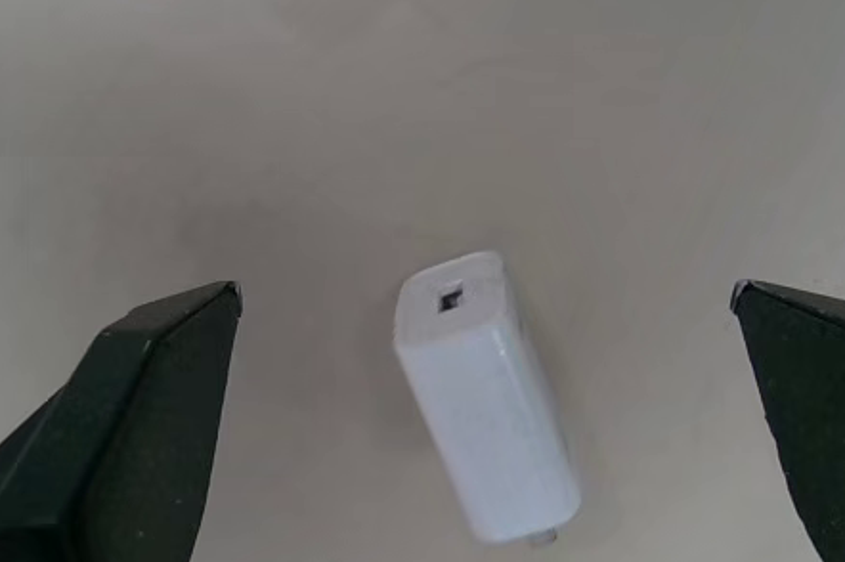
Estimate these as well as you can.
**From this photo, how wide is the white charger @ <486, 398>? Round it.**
roughly 0.02 meters

